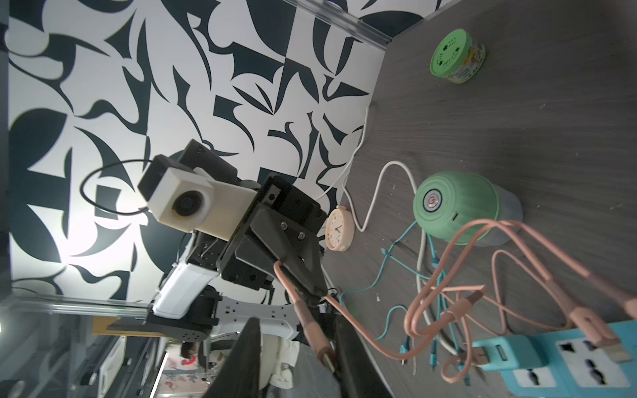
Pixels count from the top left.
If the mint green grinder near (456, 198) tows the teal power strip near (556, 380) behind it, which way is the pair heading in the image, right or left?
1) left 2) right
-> 1
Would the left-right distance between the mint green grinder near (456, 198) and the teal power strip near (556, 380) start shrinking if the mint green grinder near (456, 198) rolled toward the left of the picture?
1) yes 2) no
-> 2
